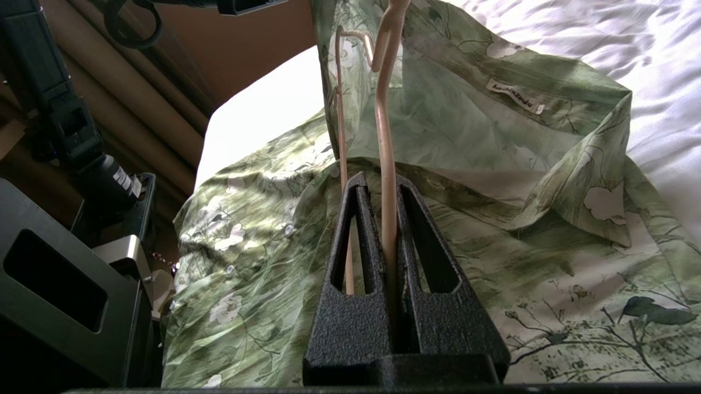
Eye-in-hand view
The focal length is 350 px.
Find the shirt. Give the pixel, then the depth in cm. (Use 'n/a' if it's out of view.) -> x=492, y=229, 32.8 centimetres
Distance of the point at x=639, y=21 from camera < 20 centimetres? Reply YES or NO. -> NO
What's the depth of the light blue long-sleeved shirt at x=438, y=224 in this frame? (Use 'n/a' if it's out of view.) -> n/a
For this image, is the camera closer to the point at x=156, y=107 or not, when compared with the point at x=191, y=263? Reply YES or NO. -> NO
